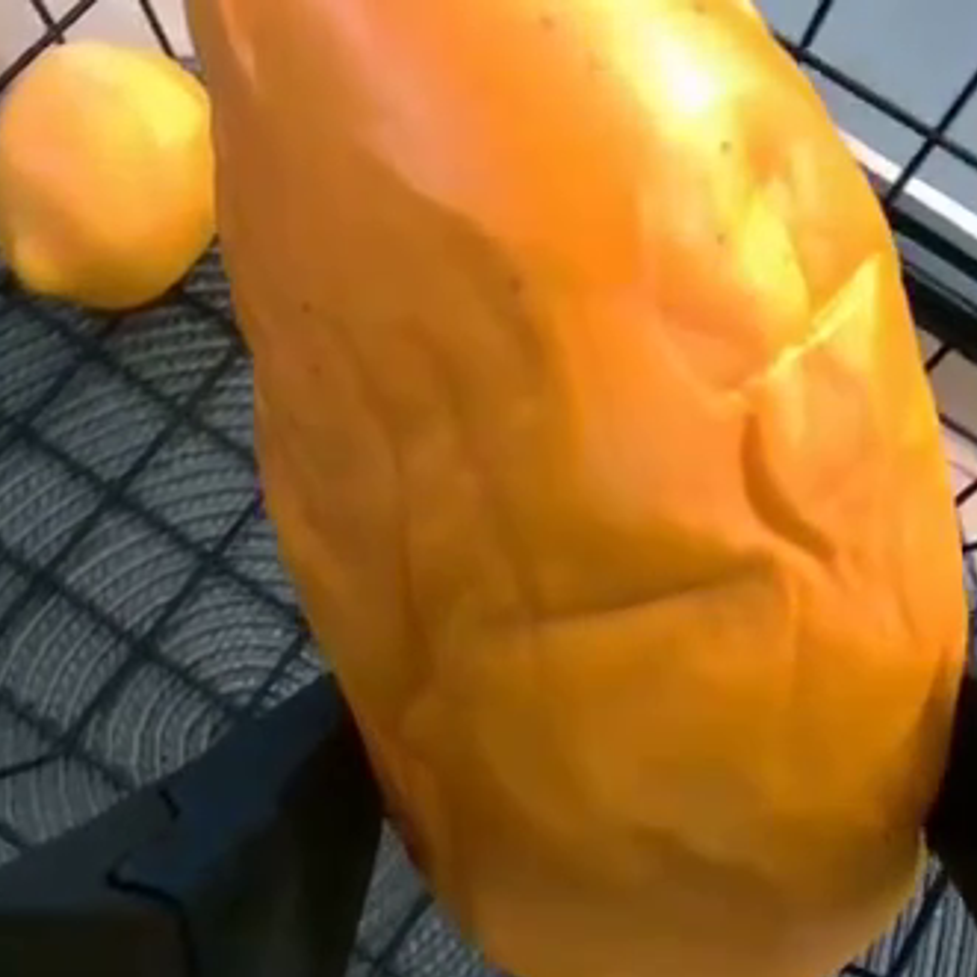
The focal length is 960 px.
Query: Operator question: is the yellow lemon on the right of the gripper? Reply YES or NO.
Result: NO
Query: How far must the end effector travel sideways and vertically to aim directly at the wrinkled orange toy mango at (600, 444), in cm?
Result: 1 centimetre left and 4 centimetres up, then it's aligned.
Query: How far forward, along the gripper's axis, is the yellow lemon from the tips of the jaws, in cm?
Result: I'd say 13 centimetres.
